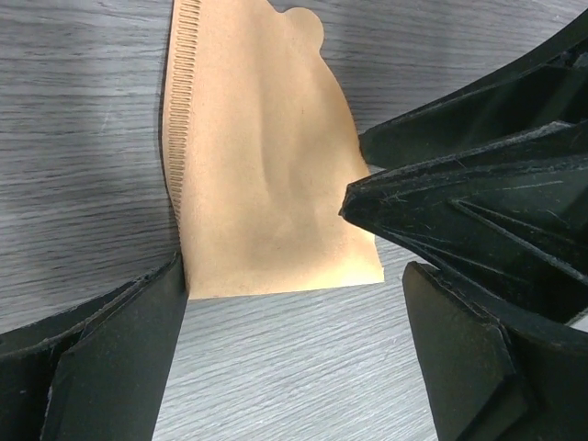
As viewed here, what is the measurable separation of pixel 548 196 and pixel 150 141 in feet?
0.416

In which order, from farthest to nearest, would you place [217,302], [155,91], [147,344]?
[217,302] → [155,91] → [147,344]

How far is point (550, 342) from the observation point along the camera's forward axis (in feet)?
0.229

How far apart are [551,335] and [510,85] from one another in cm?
9.9

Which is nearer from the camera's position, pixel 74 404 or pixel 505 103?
pixel 74 404

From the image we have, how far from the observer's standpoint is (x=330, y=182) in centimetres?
17.2

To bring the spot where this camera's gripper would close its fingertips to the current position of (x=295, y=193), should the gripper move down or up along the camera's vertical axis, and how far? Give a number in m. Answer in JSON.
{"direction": "up", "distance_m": 0.030}

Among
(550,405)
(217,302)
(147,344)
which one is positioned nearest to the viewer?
(550,405)

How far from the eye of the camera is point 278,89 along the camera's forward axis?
0.505 feet

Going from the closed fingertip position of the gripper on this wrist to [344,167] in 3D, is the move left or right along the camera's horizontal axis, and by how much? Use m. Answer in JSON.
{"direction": "right", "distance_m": 0.021}

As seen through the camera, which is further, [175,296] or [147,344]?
[175,296]

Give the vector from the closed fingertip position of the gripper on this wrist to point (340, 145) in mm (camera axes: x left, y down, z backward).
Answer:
(-19, -51, -23)

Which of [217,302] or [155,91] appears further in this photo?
[217,302]

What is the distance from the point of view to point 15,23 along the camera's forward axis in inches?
4.43

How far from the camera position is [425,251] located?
5.26 inches

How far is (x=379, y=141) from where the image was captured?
16.6 cm

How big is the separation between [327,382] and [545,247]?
136mm

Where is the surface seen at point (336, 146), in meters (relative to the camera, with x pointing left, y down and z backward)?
(-0.019, -0.032, -0.171)

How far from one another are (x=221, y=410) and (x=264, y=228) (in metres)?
0.088

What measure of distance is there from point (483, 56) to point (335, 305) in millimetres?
157

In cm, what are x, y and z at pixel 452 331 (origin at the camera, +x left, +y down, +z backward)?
(-4.2, 2.9, -10.4)

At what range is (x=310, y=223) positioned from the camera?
0.562ft

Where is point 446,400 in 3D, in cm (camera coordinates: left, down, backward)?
(-4.3, 5.0, -10.8)

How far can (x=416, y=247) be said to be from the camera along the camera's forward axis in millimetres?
134

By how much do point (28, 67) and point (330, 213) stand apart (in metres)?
0.118

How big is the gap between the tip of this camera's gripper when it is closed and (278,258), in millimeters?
20

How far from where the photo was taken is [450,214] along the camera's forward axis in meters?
0.123
